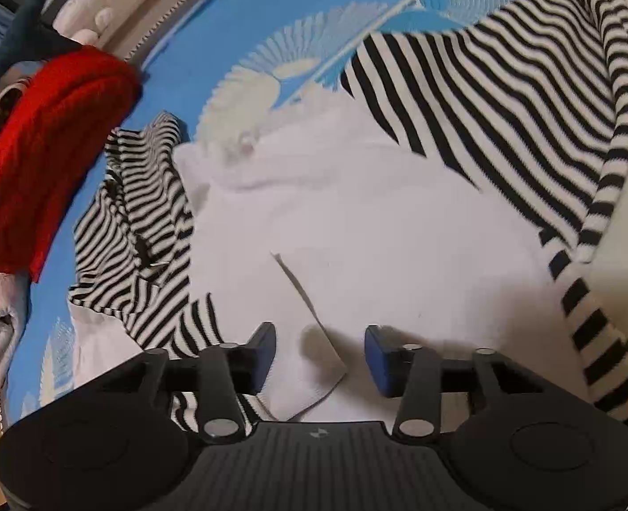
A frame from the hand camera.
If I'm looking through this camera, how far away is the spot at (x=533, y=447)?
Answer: 0.044 meters
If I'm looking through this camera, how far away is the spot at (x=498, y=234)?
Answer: 0.154 meters
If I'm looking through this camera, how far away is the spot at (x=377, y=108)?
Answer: 0.209 meters
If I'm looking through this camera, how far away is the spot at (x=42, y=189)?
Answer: 0.546 meters
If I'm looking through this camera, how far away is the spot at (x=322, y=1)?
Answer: 0.341 meters
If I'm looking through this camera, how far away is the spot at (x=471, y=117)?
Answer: 0.185 meters
